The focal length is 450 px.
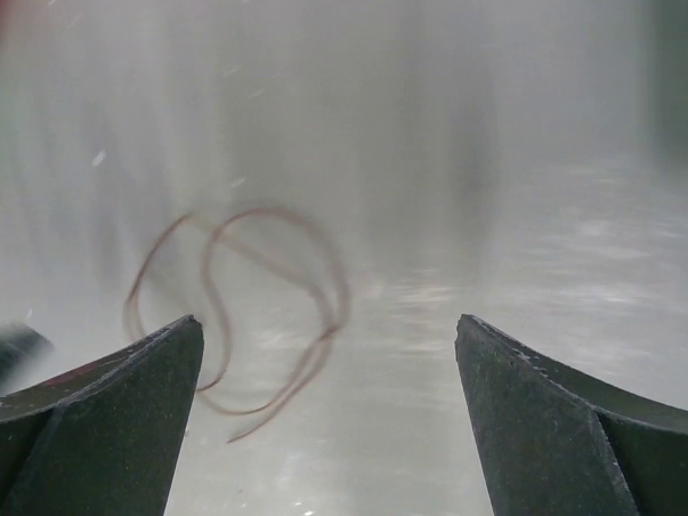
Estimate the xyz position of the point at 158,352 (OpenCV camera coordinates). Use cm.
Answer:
(-4.6, 2.3, 10.9)

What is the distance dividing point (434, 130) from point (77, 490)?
0.710ft

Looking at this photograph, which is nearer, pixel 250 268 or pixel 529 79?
pixel 529 79

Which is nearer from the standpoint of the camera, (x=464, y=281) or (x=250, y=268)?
(x=464, y=281)

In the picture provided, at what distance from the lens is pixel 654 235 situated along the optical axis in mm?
216

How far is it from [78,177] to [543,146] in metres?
0.31

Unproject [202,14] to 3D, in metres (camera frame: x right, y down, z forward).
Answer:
(-0.085, -0.146, 0.266)

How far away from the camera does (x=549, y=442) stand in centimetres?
8.5

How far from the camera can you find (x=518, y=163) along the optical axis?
8.98 inches

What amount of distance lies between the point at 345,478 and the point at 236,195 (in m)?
0.20

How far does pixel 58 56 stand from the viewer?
30.6 centimetres

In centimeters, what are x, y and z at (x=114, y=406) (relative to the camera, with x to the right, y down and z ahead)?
(-4.6, 3.0, 8.8)

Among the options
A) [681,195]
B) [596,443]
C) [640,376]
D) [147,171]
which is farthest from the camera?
[147,171]

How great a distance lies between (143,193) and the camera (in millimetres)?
307

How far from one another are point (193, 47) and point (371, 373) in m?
0.23

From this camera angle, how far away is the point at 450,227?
0.25 metres

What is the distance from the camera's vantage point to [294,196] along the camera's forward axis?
27.1cm

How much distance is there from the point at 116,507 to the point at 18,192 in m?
0.35

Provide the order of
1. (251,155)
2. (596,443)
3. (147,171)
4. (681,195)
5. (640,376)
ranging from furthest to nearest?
(147,171) > (251,155) > (640,376) > (681,195) > (596,443)

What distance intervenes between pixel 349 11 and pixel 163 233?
18.5 cm

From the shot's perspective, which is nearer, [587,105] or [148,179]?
[587,105]

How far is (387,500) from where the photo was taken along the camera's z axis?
0.30 m

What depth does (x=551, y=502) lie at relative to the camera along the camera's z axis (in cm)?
8.4
